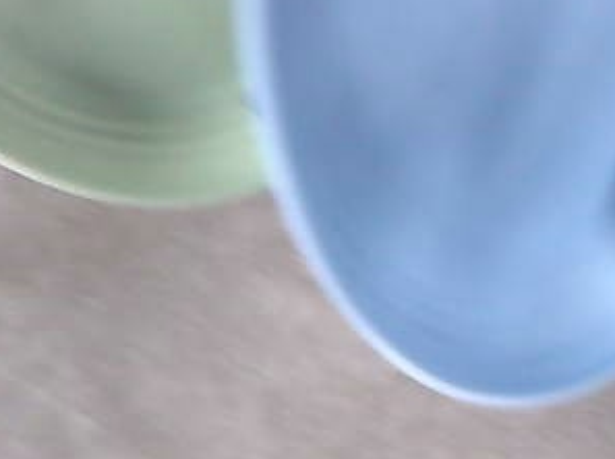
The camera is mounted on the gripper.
Depth of the spot at pixel (288, 46) from the viewer? Roughly is fine. Answer in a sentence. The distance between the lens and the spot at pixel (288, 46) is 8 inches.
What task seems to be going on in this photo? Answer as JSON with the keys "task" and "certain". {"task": "possibly handling or arranging dishes", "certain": false}
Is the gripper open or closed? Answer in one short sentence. I can't tell, because no gripper is clearly visible in the photo.
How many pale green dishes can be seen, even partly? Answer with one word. One
quick q: the blue plate at (510, 89) under 4 inches from the cam? True or false? False
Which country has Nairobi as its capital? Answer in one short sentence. Nairobi is the capital of Kenya.
